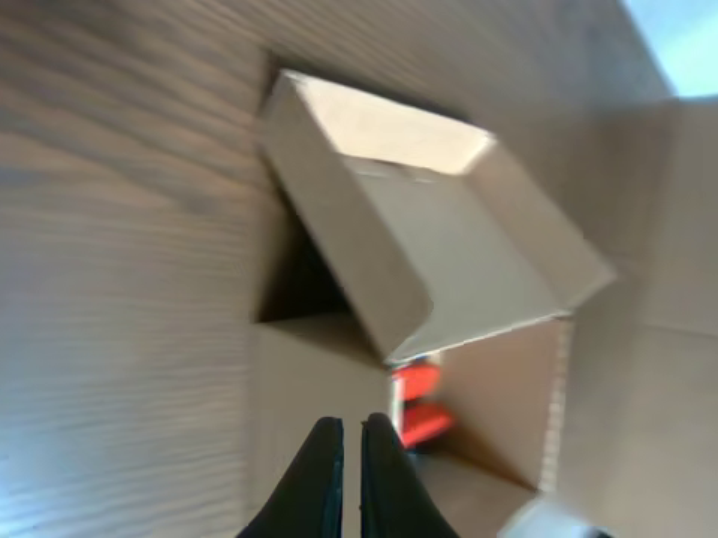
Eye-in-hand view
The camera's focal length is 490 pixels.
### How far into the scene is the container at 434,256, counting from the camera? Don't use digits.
Two hundred seventy-four millimetres

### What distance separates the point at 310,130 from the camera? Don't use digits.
Two hundred twenty millimetres

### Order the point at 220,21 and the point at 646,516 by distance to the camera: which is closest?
The point at 220,21

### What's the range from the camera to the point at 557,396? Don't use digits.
Three hundred thirty-nine millimetres

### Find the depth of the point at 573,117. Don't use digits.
Five hundred sixty-two millimetres

